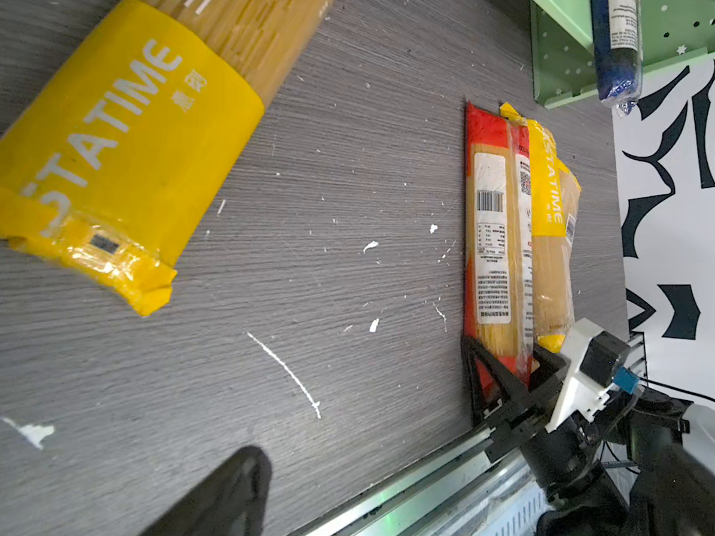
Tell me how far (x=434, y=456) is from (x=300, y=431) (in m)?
0.14

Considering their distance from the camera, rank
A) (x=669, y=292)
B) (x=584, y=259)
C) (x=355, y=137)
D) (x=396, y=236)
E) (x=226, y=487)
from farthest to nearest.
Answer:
1. (x=669, y=292)
2. (x=584, y=259)
3. (x=396, y=236)
4. (x=355, y=137)
5. (x=226, y=487)

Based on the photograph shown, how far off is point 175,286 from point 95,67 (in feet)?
0.35

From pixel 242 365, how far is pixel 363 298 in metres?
0.10

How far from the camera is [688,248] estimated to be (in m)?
0.62

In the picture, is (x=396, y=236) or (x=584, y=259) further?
(x=584, y=259)

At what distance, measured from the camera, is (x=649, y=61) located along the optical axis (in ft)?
1.26

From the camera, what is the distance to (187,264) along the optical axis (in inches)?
10.41

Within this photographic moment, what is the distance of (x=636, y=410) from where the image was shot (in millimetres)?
408

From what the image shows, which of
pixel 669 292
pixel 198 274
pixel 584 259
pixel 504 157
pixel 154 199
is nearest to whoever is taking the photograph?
pixel 154 199

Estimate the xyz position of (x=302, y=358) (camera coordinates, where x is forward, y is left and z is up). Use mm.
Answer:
(302, 34, -58)

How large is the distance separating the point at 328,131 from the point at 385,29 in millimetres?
116

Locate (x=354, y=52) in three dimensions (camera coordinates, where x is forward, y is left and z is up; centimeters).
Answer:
(33.2, 0.0, 16.7)

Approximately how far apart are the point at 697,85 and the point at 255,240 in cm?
79.8

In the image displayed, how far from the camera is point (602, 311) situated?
1.972 feet

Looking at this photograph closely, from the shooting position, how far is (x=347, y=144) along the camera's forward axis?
12.86 inches

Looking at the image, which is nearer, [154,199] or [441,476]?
[154,199]

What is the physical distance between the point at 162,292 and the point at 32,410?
68mm

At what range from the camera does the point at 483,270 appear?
38.0cm

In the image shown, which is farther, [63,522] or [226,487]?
[63,522]

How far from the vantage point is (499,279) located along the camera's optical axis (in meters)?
0.38

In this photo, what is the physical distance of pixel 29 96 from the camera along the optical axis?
228 millimetres

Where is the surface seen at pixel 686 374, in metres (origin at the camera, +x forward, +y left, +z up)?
(0.643, -0.613, -0.191)
